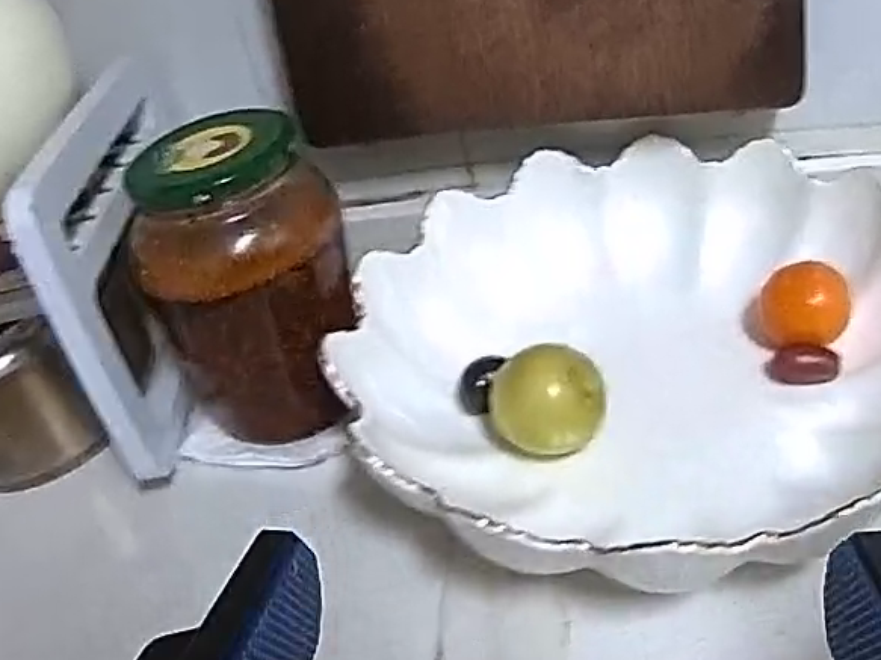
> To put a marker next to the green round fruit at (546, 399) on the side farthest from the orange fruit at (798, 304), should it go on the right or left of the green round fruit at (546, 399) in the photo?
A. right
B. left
B. left
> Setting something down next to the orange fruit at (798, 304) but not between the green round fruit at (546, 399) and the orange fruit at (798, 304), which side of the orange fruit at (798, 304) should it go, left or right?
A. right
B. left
A. right
